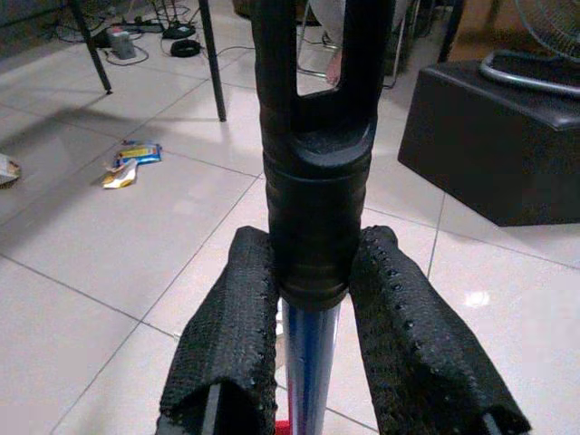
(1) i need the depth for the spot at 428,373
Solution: 5.6 cm.
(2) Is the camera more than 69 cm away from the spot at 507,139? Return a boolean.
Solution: True
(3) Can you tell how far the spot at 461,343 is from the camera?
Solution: 5.8 cm.
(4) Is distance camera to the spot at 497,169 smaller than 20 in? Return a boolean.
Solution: False
